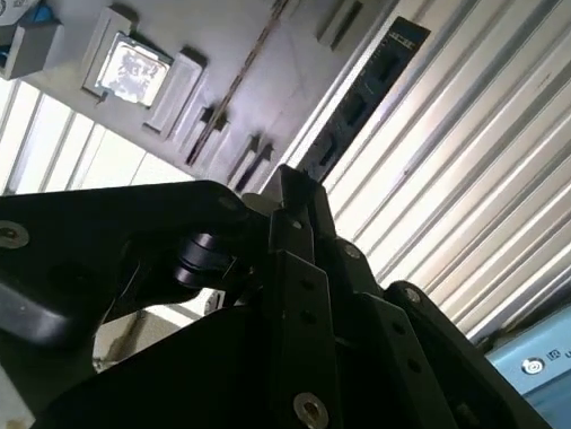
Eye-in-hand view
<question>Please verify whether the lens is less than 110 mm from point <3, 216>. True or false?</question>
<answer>True.</answer>
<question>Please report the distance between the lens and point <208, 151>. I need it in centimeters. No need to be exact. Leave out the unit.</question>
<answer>30</answer>
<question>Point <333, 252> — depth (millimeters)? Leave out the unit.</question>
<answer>119</answer>
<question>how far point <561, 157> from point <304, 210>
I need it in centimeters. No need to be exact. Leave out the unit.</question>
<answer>25</answer>
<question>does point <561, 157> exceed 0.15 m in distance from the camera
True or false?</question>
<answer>True.</answer>
